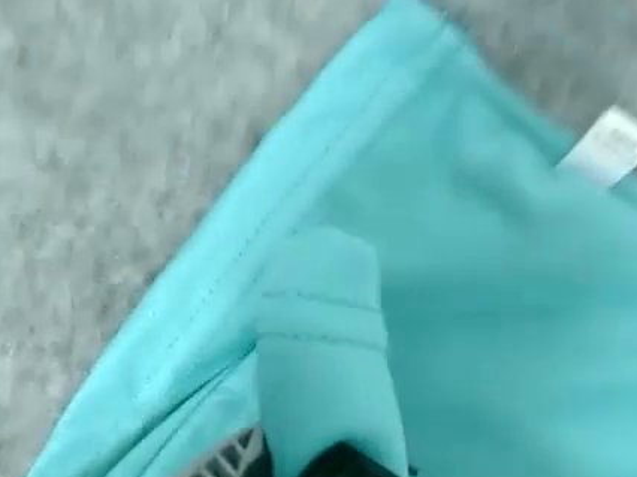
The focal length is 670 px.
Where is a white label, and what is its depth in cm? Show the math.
Position in the image: (609, 139)
Endpoints: (586, 130), (633, 170)
Size in pixels = √((633 − 586)² + (170 − 130)²) = 62 px
True size ≈ 1.4 cm
Distance from the camera = focal length × true size / size in pixels = 670 × 1.4 / 62 = 15.1 cm
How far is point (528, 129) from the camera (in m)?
0.152
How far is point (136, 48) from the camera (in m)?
0.136
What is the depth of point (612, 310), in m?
0.155
